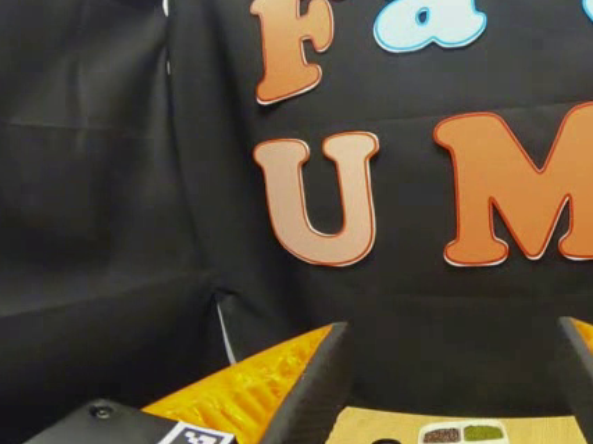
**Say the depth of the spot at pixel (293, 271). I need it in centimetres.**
The spot at pixel (293, 271) sits about 104.4 centimetres away.

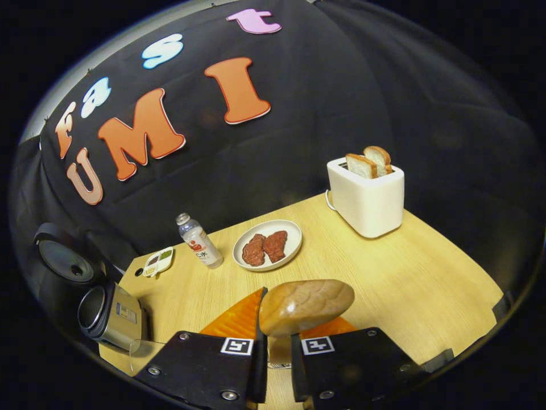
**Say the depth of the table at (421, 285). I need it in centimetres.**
The table at (421, 285) sits about 21.0 centimetres away.

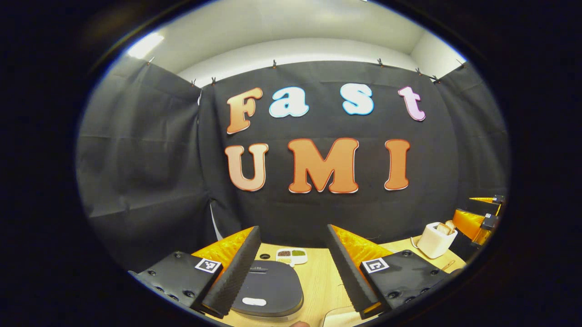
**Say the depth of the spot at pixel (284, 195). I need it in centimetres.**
The spot at pixel (284, 195) sits about 77.9 centimetres away.

